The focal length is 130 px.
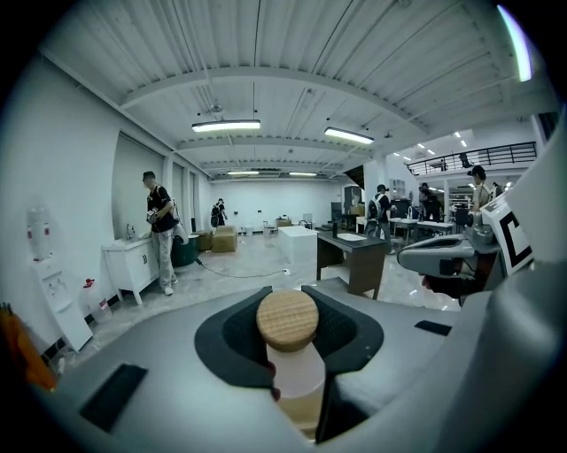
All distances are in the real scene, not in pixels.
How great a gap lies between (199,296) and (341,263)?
7.281ft

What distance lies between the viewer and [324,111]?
6.635ft

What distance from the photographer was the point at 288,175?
5.645 meters

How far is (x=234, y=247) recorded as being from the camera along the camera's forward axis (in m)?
3.696

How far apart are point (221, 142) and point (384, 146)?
4.563m

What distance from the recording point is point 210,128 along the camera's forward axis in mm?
1859

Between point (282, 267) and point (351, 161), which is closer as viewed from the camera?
point (282, 267)

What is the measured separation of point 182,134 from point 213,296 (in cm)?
342.6

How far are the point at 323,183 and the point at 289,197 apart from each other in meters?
1.791

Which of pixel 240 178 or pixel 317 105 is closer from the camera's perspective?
pixel 317 105

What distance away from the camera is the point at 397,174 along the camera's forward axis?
435.8 cm

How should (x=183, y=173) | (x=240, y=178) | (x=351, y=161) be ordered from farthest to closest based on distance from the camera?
(x=240, y=178)
(x=351, y=161)
(x=183, y=173)

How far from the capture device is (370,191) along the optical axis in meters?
4.300

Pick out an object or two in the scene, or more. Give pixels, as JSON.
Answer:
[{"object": "round wooden cap", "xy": [287, 318]}]

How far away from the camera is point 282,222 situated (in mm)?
5820

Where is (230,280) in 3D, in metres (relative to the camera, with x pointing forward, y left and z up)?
(2.064, 0.918, -0.952)

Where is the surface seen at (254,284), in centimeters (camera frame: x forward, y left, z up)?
(195.1, 47.6, -95.1)

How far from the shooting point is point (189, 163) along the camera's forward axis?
359.5cm
